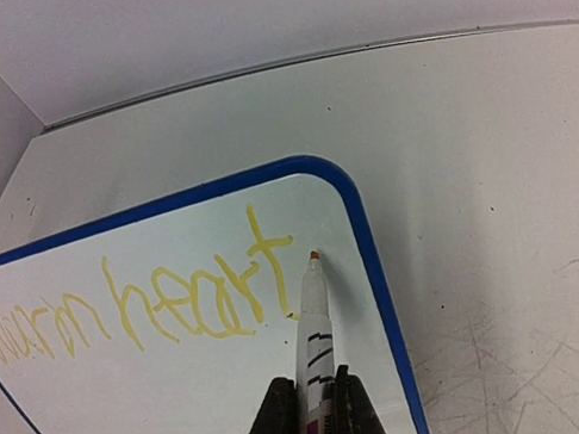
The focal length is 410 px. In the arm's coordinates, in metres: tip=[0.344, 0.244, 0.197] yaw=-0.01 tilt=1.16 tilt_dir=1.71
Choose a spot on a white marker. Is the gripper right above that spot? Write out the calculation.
White marker: pixel (316, 343)
Where the gripper would land: (390, 425)
Gap right in the image ≈ 0.000 m
Gap up in the image ≈ 0.013 m
Image right, in the arm's axes = (cos(yaw), sin(yaw)) = (cos(-0.01), sin(-0.01)) = (1.000, -0.010)
Image up, in the arm's axes = (-sin(yaw), cos(yaw)) = (0.010, 1.000)
Move = gap right × image right + gap up × image up = 0.000 × (1.000, -0.010) + 0.013 × (0.010, 1.000) = (0.000, 0.013) m
Target = tip + move = (0.344, 0.244) + (0.000, 0.013) = (0.344, 0.257) m
Length of the move = √(0.000² + 0.013²) = 0.013 m
Lined up (within 0.02 m)? 0.013 < 0.02, so yes
